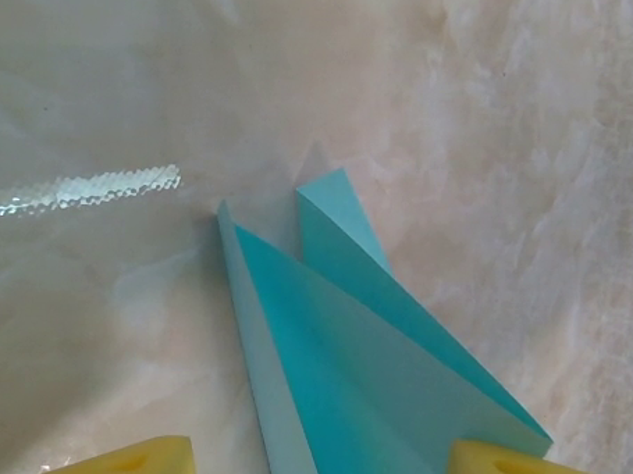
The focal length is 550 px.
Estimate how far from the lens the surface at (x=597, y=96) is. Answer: It's 28.9 centimetres away.
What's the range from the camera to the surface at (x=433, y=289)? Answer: I'd estimate 18.9 centimetres.
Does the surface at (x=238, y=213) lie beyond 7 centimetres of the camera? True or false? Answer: true
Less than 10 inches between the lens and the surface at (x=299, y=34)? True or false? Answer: true
